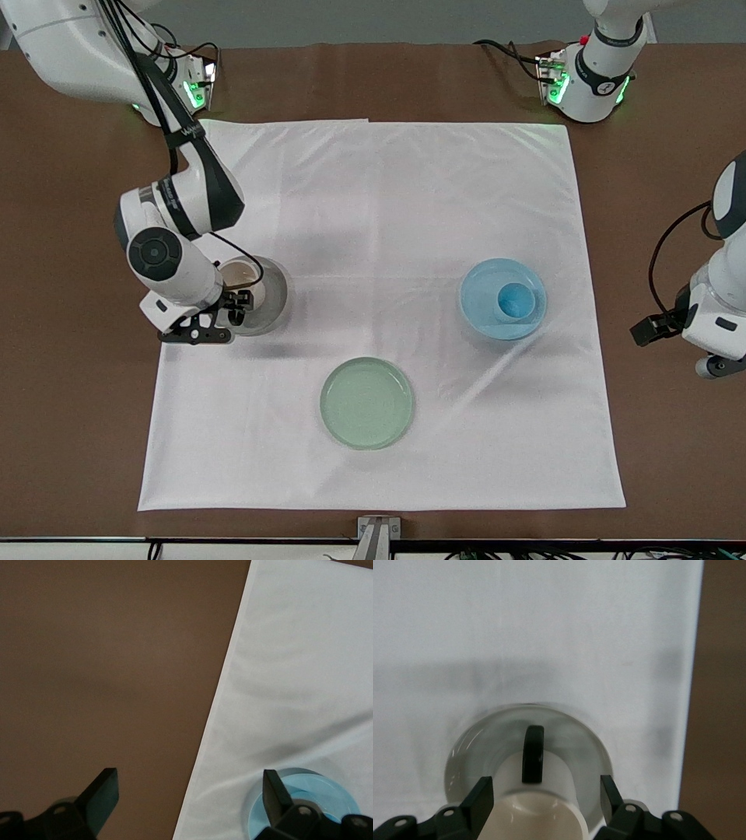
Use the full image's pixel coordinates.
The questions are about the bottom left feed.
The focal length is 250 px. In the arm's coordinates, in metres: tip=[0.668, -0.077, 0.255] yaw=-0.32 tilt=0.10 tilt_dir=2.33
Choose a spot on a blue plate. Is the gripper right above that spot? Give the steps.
Blue plate: pixel (330, 785)
Going straight down, the gripper lands at: (213, 719)
Error right in the image: about 0.196 m
Error up in the image: about -0.114 m
Image right, in the arm's axes = (cos(yaw), sin(yaw)) = (cos(-0.32), sin(-0.32)) = (0.949, -0.315)
Image up, in the arm's axes = (-sin(yaw), cos(yaw)) = (0.315, 0.949)
Move = error right * image right + error up * image up = 0.196 * (0.949, -0.315) + (-0.114) * (0.315, 0.949) = (0.150, -0.170) m
Target = tip + move = (0.668, -0.077) + (0.150, -0.170) = (0.818, -0.247) m
Length of the move = sqrt(0.150^2 + (-0.170)^2) = 0.227 m
Lined up (within 0.02 m)? 0.227 >= 0.02, so no
